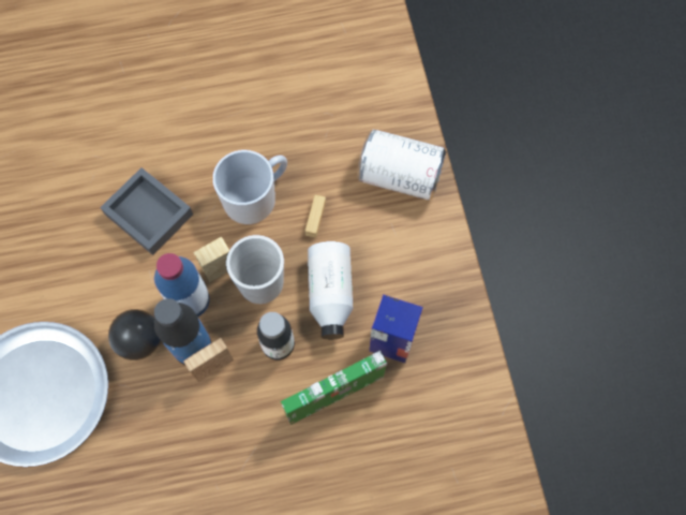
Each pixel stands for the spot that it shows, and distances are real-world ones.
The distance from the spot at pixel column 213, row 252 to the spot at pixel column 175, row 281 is 0.090 metres.
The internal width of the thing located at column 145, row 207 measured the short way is 0.064 metres.
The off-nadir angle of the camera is 20°.
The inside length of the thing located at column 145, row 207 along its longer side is 0.078 metres.
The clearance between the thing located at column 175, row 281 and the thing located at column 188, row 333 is 0.012 metres.
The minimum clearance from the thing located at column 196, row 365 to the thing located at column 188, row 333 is 0.004 metres.
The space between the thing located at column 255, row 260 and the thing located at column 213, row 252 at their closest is 0.007 metres.
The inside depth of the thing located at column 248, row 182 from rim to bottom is 0.073 metres.
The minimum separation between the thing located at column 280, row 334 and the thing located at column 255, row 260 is 0.033 metres.
